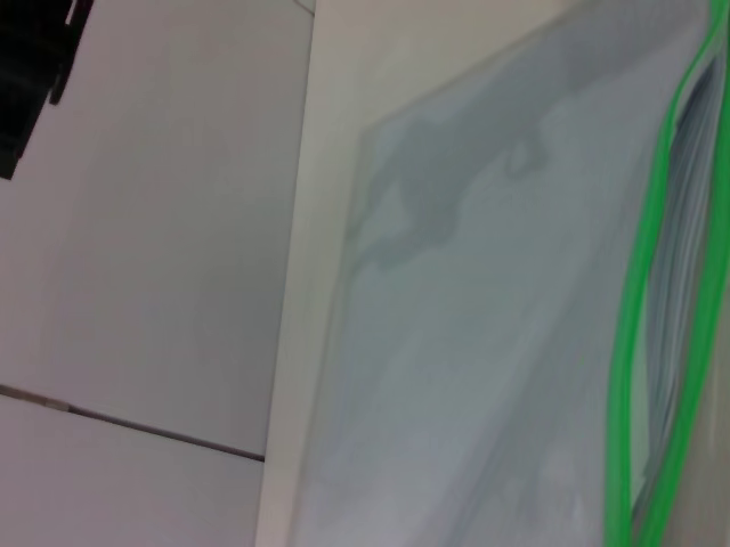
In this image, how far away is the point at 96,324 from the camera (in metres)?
0.372

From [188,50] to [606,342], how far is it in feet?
1.141

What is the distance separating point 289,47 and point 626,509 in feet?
1.417

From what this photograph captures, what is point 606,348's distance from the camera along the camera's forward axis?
24.9 centimetres

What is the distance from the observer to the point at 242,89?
494 mm

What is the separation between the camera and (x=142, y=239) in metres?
0.404

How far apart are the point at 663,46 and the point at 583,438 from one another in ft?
0.519

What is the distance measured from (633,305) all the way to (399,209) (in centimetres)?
16.7

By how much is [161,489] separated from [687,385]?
0.267m

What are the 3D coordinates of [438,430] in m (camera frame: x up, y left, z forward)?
(-0.067, -0.035, 0.301)

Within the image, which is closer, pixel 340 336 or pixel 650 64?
pixel 650 64

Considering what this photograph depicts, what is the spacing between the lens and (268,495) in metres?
0.393

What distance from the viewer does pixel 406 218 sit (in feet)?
1.245

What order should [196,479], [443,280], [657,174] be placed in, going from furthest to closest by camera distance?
[196,479] > [443,280] > [657,174]

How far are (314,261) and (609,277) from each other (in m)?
0.222

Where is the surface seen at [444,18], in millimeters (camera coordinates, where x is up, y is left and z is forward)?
(157, -53, 425)

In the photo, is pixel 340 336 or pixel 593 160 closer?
pixel 593 160

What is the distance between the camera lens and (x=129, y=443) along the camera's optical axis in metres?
0.365

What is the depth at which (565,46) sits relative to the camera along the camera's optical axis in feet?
1.071

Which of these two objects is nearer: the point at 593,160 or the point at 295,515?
the point at 593,160

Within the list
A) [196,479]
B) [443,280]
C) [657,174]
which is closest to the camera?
[657,174]

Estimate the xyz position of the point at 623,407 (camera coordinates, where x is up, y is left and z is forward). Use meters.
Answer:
(-0.044, -0.089, 0.235)

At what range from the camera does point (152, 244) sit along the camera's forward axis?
0.408 metres
